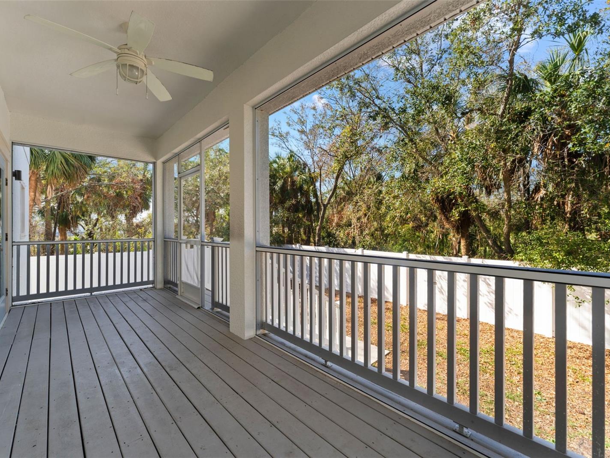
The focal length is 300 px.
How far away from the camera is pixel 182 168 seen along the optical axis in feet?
15.3

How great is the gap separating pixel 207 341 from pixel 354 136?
2.26m

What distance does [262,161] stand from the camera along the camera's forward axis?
299 centimetres

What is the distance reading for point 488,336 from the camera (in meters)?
1.69

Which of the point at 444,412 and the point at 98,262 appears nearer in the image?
the point at 444,412

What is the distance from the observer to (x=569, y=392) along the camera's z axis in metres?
1.41

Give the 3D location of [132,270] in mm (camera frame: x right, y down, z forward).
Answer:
(-3054, 738, 5212)

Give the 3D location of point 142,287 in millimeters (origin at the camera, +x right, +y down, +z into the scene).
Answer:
(-2880, 1031, 5245)

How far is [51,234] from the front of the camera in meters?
6.93

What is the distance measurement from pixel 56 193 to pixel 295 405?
25.5 ft

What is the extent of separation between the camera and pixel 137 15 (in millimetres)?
1810

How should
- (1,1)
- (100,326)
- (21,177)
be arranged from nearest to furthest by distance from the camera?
(1,1) → (100,326) → (21,177)

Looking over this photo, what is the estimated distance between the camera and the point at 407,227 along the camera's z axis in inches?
73.3

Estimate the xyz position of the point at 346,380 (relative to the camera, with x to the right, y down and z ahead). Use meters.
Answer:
(0.29, 1.08, 2.16)

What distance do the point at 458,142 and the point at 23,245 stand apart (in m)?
5.56

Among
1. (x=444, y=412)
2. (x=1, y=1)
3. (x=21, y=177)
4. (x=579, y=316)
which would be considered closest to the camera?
(x=579, y=316)

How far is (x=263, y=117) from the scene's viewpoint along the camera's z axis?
9.83ft

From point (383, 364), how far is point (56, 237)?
8.23 m

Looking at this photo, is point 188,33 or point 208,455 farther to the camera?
point 188,33

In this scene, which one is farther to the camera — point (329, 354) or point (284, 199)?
point (284, 199)

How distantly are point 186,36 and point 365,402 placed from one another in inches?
121

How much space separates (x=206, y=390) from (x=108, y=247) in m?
4.07

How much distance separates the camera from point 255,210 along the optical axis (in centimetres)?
300
